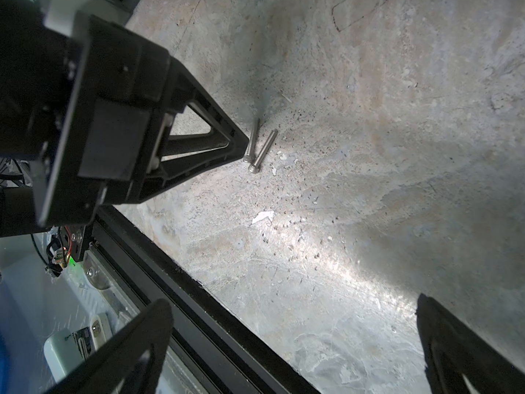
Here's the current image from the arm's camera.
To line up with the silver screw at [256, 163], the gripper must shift left.
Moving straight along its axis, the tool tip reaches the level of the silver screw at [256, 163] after 118 millimeters.
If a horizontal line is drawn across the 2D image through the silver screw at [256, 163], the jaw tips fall below it.
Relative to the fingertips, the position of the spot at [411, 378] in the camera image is lower.
